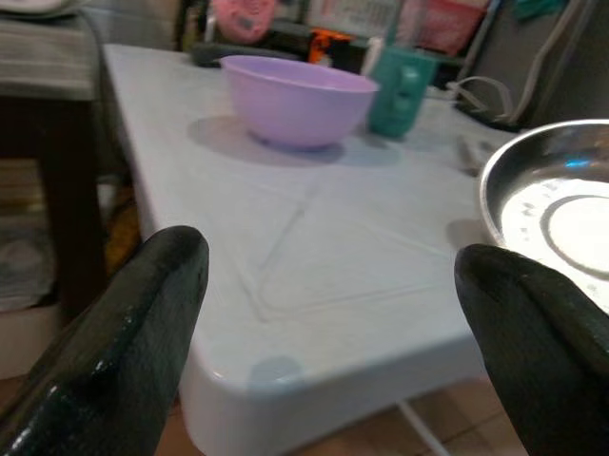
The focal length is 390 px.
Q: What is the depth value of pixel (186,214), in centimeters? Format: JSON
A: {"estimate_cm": 21.9}
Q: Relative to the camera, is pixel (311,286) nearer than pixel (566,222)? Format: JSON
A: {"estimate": true}
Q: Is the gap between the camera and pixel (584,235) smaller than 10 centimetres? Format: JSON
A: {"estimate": false}
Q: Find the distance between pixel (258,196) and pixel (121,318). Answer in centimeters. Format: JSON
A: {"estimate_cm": 20.0}
